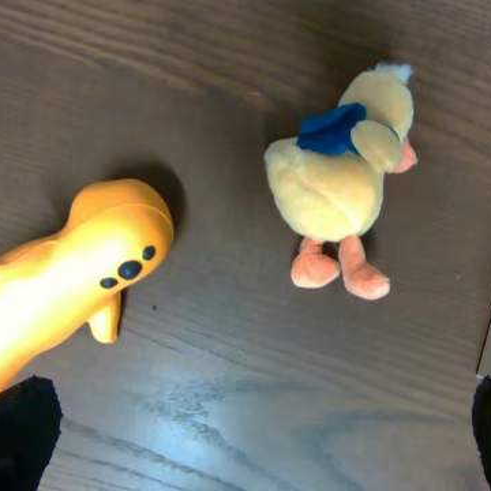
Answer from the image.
(1) Which way, left or right, should the orange toy be pushed, as seen from the camera, to bring it to the middle of the picture?
1. left
2. right
Solution: 2
(2) To approach the orange toy from its side facing away from the gripper, should you come in from the right or left, in the camera's view?
1. left
2. right
Solution: 1
(3) A hand reaching in from which edge of the photo is less likely to knock the plush duck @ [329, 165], right or left?
1. right
2. left
Solution: 2
(4) If a spotlight crossed the photo starting at the right edge, would it light the plush duck after or before lighting the centre?
1. before
2. after
Solution: 1
